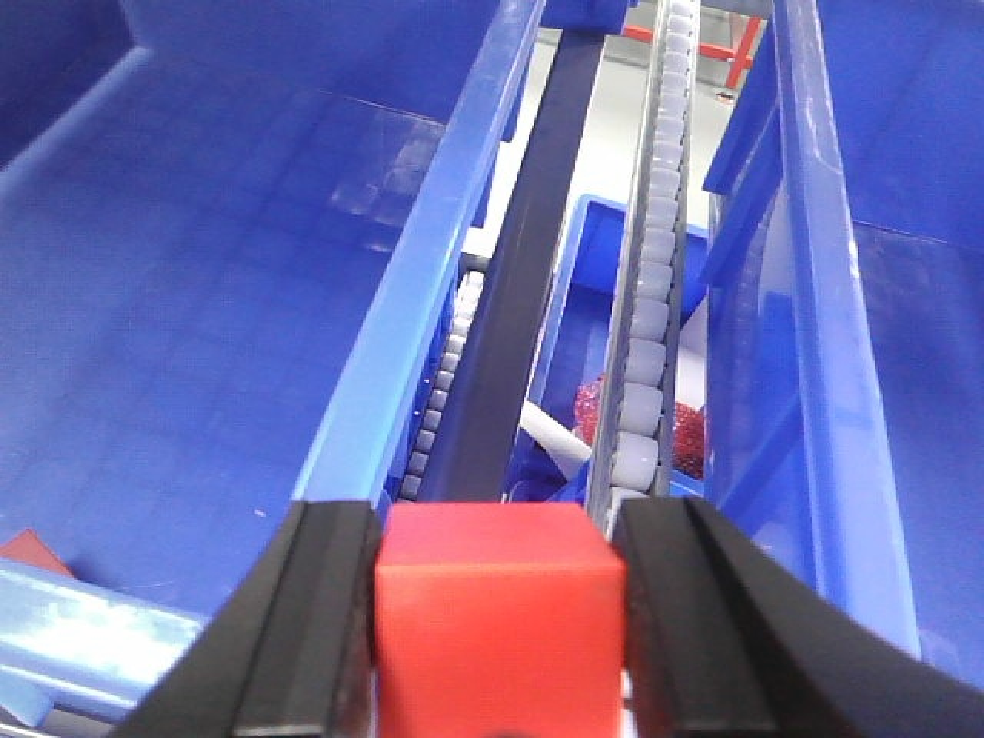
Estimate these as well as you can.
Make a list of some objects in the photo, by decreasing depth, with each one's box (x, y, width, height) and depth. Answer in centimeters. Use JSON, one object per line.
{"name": "blue plastic bin", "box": [0, 0, 543, 718], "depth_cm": 47.7}
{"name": "metal roller track", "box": [587, 0, 113, 530], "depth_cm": 42.1}
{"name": "black metal rail", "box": [417, 32, 187, 469], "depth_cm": 37.4}
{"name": "blue plastic bin", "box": [707, 0, 277, 687], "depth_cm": 27.1}

